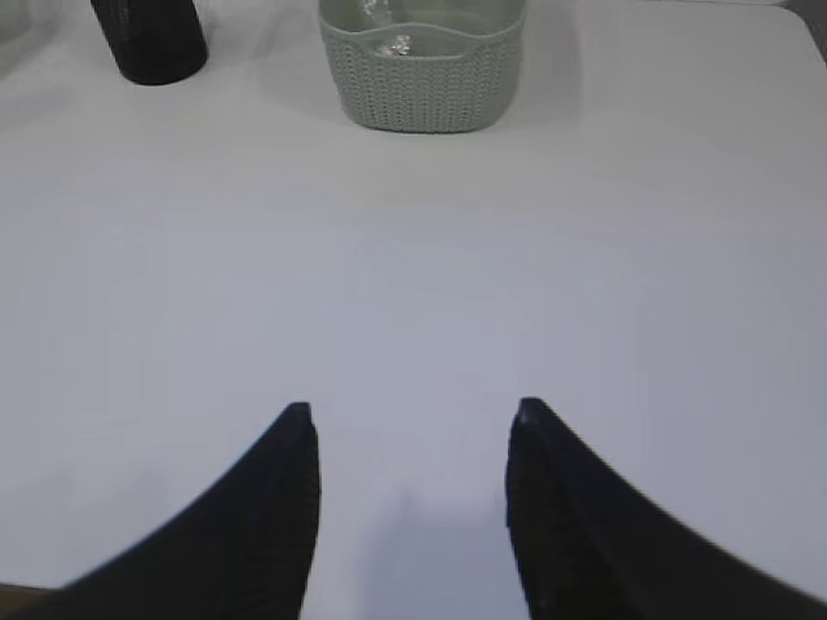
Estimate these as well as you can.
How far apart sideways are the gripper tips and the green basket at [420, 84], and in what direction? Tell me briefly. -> About 15 millimetres to the right, I think.
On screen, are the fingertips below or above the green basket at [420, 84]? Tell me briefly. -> The fingertips appear below the green basket at [420, 84] in the photo.
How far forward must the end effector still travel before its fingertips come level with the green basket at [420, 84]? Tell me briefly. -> Approximately 381 millimetres.
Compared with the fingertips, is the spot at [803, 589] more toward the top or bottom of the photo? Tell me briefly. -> The spot at [803, 589] is nearer the bottom of the photo than the fingertips.
